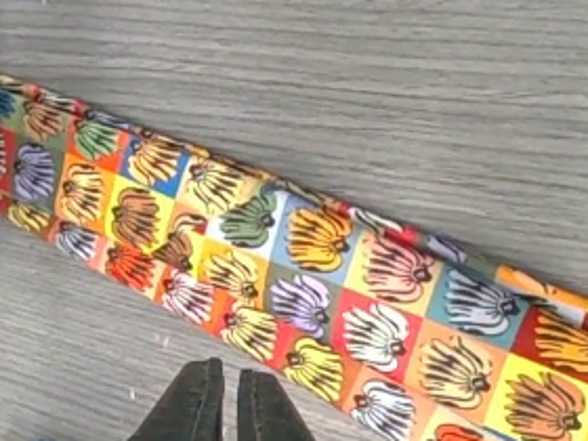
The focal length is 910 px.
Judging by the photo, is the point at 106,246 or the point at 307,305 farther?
the point at 106,246

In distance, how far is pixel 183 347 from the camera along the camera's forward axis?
0.279 m

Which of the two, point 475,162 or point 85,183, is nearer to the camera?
point 475,162

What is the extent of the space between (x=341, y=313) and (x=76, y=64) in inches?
4.73

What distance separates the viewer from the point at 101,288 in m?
0.292

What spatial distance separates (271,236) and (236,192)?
17mm

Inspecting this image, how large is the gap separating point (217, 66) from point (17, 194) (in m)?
0.083

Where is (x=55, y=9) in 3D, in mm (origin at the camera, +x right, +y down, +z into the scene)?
(-77, -67, 291)

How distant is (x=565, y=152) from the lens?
0.223 metres

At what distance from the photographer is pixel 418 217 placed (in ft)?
0.791

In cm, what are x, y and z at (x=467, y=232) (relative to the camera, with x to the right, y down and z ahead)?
(4.4, 0.3, 23.6)

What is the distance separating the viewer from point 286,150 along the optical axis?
0.844 ft

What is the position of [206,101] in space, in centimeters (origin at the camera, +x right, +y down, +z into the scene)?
(-2.6, -3.4, 26.8)

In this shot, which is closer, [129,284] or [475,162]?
[475,162]

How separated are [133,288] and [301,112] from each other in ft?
0.251

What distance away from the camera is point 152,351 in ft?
0.934

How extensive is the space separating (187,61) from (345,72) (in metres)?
0.051

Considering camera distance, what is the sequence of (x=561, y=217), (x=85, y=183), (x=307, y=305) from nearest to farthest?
(x=561, y=217) → (x=307, y=305) → (x=85, y=183)

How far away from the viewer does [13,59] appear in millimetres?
301

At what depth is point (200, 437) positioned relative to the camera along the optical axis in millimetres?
108

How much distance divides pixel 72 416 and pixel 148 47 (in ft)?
0.413

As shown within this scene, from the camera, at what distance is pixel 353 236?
0.240 meters

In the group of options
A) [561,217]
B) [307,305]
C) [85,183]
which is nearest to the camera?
[561,217]
